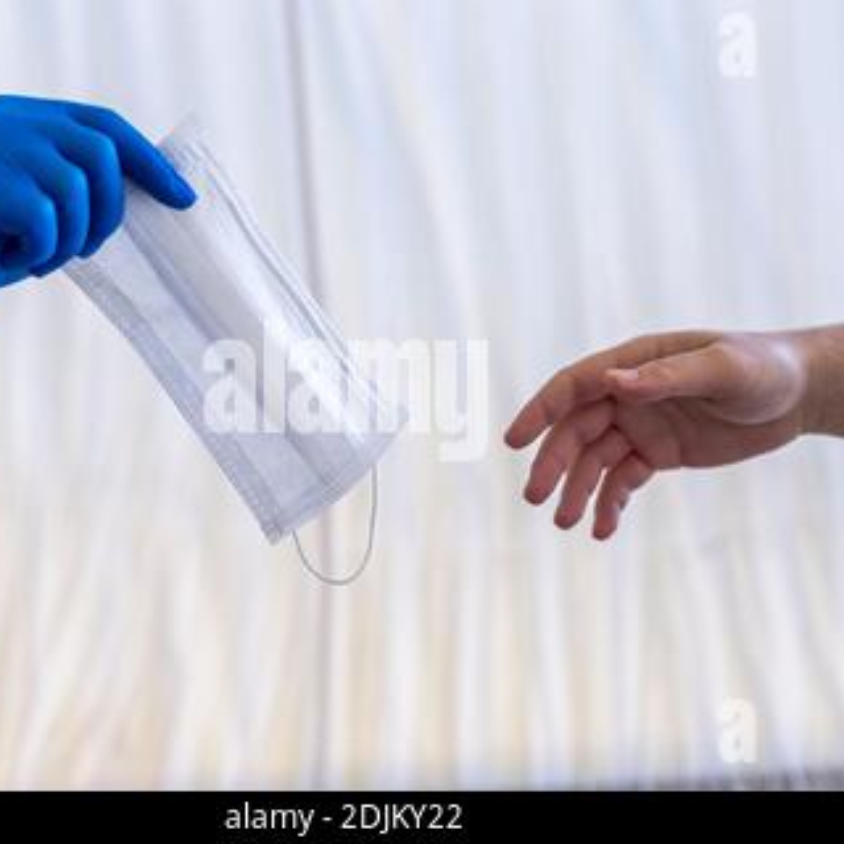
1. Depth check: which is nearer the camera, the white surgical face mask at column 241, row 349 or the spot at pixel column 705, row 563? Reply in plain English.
In the comparison between the white surgical face mask at column 241, row 349 and the spot at pixel column 705, row 563, the closer to the camera is the white surgical face mask at column 241, row 349.
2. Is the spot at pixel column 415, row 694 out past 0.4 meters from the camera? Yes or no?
Yes
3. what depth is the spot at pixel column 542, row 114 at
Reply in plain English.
The z-distance from the camera to the spot at pixel column 542, row 114 is 1.05 meters.
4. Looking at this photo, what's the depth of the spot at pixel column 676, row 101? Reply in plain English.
The camera depth at the spot at pixel column 676, row 101 is 1.06 meters.
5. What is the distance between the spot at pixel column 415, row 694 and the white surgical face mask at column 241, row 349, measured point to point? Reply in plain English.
Measured in 3D, the distance from the spot at pixel column 415, row 694 to the white surgical face mask at column 241, row 349 is 0.30 meters.
